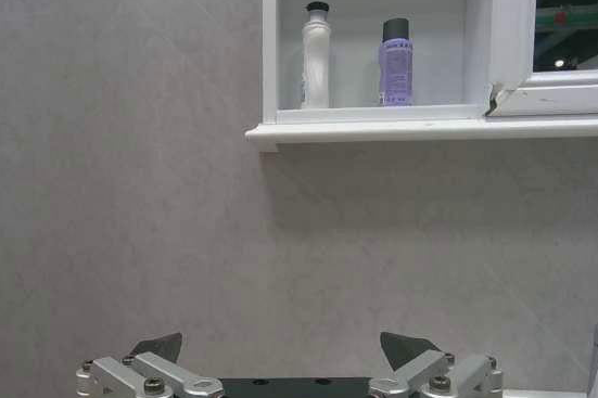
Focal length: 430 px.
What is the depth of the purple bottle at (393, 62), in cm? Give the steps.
Actual span ≈ 4.0 cm
Endpoints: (380, 62), (411, 62)
Span in the image = 411 - 380 = 31 px
Depth = focal length × actual span / span in the image = 430 × 4.0 / 31 = 55.5 cm
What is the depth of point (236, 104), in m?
0.655
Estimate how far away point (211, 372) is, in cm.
70.3
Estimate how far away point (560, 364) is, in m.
0.630
